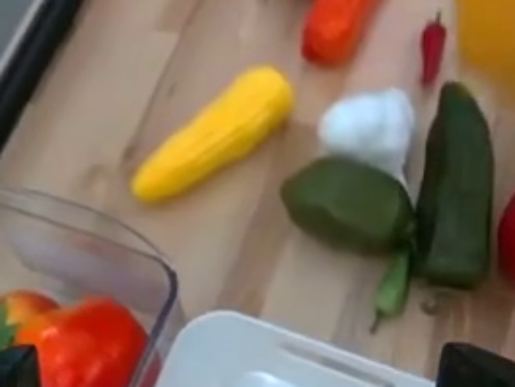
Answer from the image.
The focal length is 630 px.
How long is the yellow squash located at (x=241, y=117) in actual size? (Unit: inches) 4.6 inches
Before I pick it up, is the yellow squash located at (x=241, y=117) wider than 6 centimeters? no
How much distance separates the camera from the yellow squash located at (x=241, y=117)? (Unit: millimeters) 392 millimeters
